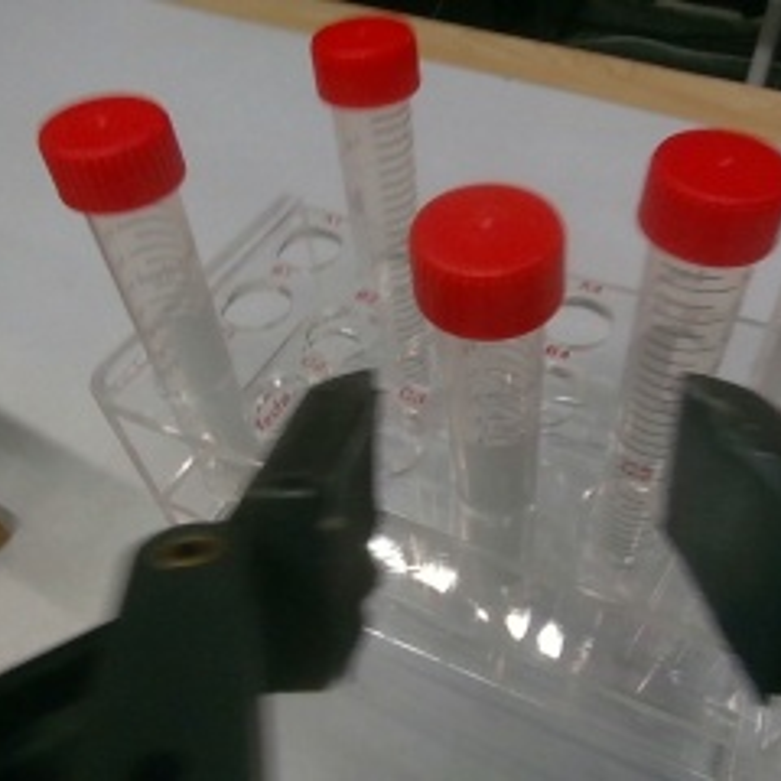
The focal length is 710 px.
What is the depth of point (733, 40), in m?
1.80
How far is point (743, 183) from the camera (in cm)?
9.7
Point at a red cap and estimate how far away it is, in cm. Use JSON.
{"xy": [486, 229], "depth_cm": 9.1}
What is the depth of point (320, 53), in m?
0.13
